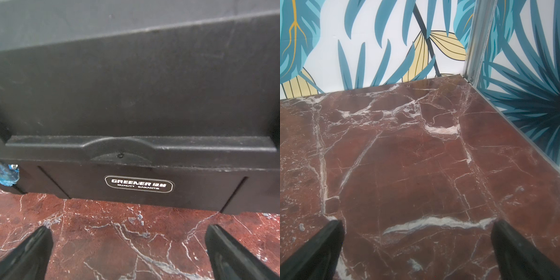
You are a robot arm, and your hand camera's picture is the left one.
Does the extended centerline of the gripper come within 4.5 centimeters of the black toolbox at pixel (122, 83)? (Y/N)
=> N.
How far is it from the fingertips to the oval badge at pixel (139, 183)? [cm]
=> 5.1
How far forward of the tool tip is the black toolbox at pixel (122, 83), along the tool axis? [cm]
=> 1.9
